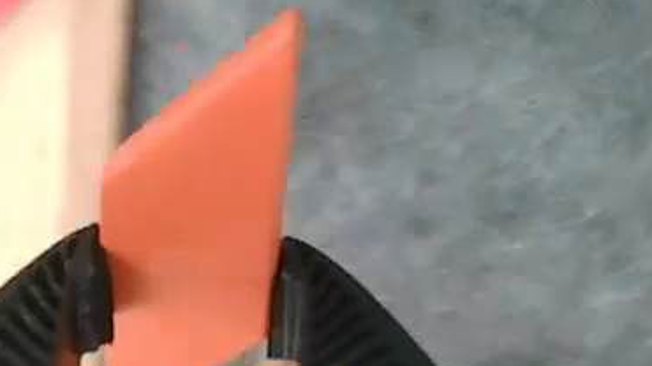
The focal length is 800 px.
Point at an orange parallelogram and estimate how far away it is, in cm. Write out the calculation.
Position in the image: (189, 189)
Edge pixels: (101, 203), (281, 224)
Apparent size = √((281 − 101)² + (224 − 203)²) = 181 px
Real size ≈ 2.6 cm
Depth = focal length × real size ÷ apparent size = 800 × 2.6 ÷ 181 = 11.5 cm
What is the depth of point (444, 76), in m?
0.166
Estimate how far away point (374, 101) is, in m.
0.169
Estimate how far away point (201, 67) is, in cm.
16.7
